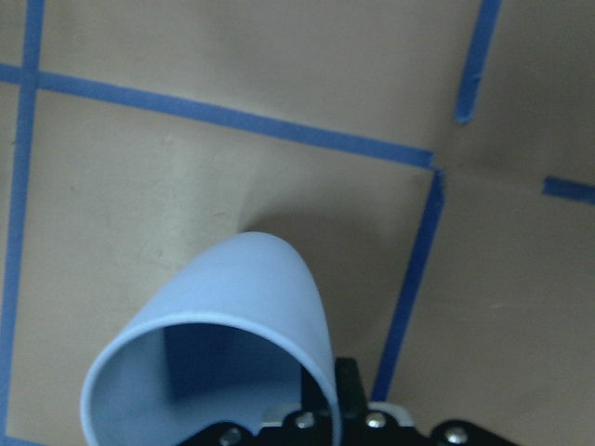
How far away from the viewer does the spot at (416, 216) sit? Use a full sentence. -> The distance from the camera to the spot at (416, 216) comes out to 0.246 meters.
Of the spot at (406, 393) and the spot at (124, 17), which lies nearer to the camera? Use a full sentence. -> Comparing the spot at (406, 393) and the spot at (124, 17), the smaller distance from the camera belongs to the spot at (124, 17).
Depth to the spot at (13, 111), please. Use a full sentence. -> The depth at the spot at (13, 111) is 0.245 meters.
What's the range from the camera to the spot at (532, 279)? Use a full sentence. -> From the lens, the spot at (532, 279) is about 0.250 meters away.
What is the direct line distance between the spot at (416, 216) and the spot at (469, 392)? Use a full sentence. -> The straight-line distance between the spot at (416, 216) and the spot at (469, 392) is 0.117 meters.
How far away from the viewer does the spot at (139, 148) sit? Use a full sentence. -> Measured from the camera, the spot at (139, 148) is 0.246 meters away.
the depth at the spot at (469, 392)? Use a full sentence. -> The camera sees the spot at (469, 392) at a depth of 0.266 meters.
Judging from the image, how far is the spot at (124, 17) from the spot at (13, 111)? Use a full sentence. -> Taking depth into account, the spot at (124, 17) and the spot at (13, 111) are 0.085 meters apart.
